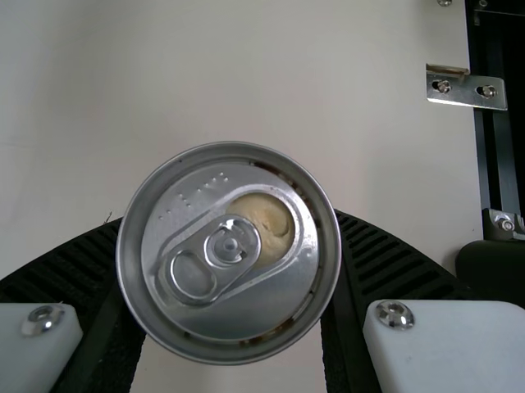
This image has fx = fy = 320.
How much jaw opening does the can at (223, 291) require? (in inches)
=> 2.4 inches wide.
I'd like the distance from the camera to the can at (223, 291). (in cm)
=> The camera is 8.4 centimeters from the can at (223, 291).
